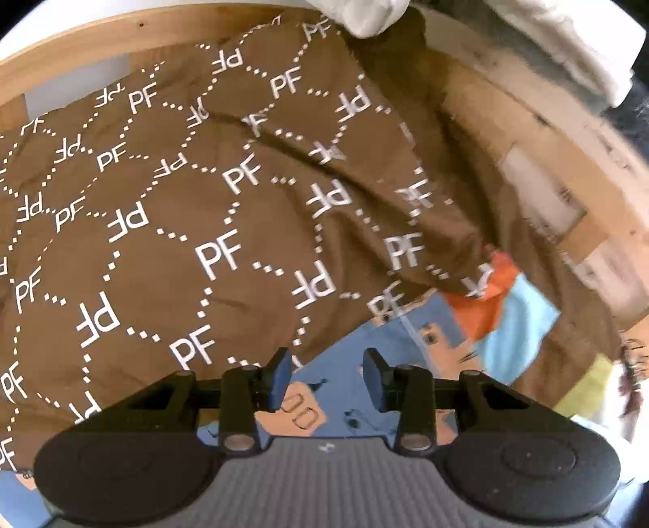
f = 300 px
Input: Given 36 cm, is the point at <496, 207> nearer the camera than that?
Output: yep
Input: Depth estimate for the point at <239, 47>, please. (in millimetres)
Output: around 229 mm
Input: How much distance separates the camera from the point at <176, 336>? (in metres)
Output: around 0.180 m
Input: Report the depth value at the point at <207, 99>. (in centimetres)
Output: around 23.8 cm
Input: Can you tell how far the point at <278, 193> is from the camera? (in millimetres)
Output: around 228 mm
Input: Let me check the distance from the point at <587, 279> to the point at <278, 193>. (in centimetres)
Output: around 44.8 cm
